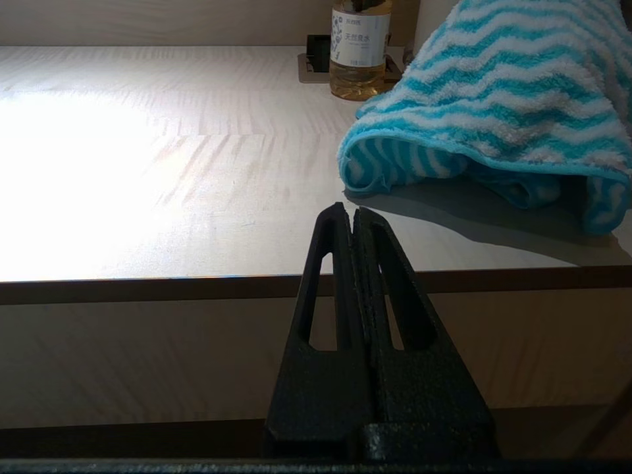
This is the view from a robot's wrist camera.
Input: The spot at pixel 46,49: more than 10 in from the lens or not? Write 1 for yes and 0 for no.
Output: 1
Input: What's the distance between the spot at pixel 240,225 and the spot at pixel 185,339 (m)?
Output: About 0.087 m, straight-line.
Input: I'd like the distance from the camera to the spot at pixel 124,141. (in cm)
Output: 40.7 cm.
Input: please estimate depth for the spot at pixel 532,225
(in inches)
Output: Around 12.0 in.
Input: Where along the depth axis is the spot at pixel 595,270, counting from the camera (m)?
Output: The depth is 0.271 m.
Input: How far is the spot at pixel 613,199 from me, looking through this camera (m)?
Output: The camera is 0.257 m from the spot at pixel 613,199.
